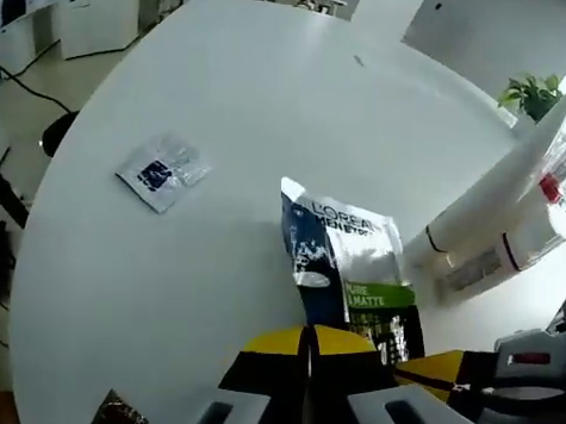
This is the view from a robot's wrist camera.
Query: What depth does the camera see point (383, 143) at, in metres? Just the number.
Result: 0.283
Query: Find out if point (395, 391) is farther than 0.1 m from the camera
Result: no
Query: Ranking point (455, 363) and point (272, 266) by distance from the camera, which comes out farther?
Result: point (272, 266)
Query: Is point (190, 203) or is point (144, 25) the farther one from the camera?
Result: point (144, 25)
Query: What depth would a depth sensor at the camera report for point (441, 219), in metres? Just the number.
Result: 0.159
